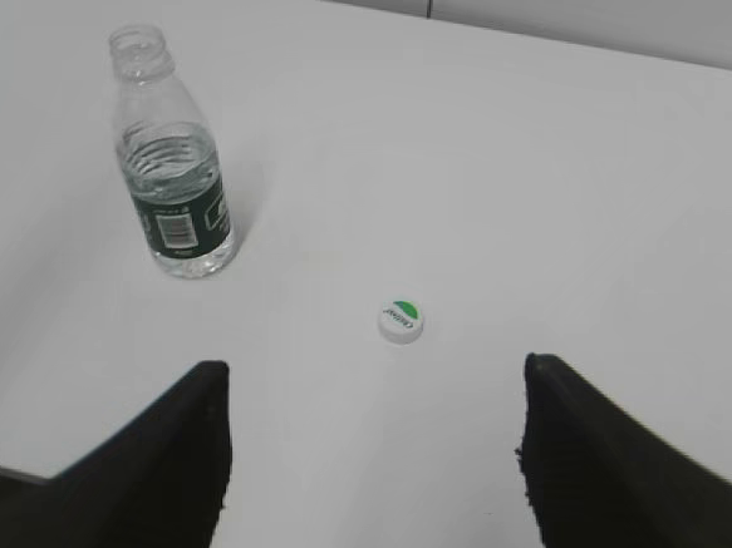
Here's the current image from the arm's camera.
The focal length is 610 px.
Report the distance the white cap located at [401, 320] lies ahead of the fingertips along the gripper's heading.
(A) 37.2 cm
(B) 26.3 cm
B
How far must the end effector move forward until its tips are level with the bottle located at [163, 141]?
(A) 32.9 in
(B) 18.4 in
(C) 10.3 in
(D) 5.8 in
C
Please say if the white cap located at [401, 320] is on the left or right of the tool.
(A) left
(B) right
B
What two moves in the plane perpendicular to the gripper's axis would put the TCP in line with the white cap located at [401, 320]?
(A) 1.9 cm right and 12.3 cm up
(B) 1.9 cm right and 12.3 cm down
B
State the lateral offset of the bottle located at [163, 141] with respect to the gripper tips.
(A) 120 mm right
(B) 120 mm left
B
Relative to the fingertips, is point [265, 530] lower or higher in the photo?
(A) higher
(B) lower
B
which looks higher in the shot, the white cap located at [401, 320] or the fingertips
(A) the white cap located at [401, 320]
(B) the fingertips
A
